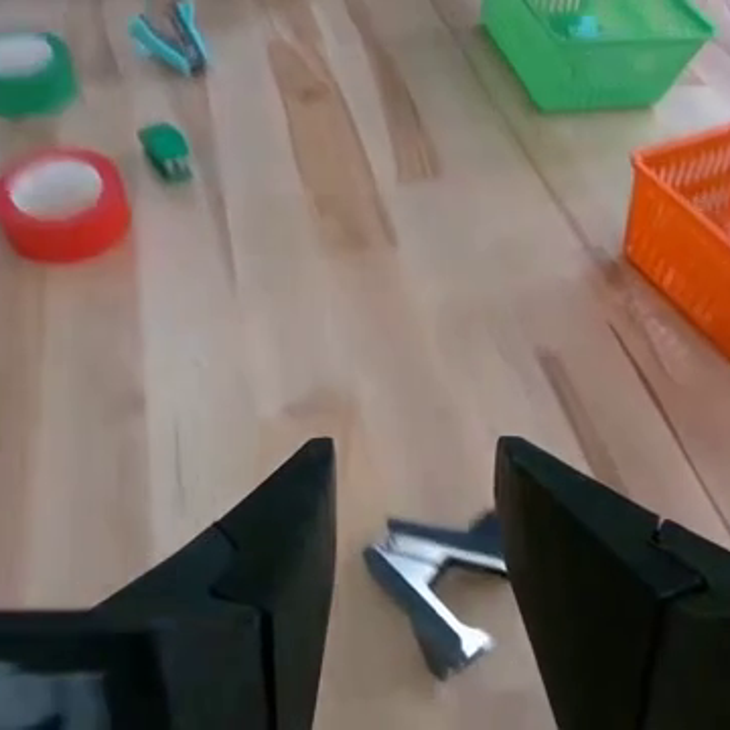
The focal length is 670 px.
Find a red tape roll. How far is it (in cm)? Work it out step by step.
Position in the image: (61, 211)
Endpoints: (0, 223), (121, 188)
Size in pixels = sqrt((121 - 0)**2 + (223 - 188)**2) = 126 px
Actual size ~ 5.8 cm
Depth = focal length * actual size / size in pixels = 670 * 5.8 / 126 = 30.8 cm
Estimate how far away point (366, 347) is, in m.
0.305
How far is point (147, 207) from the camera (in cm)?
35.2
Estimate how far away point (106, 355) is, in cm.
29.2
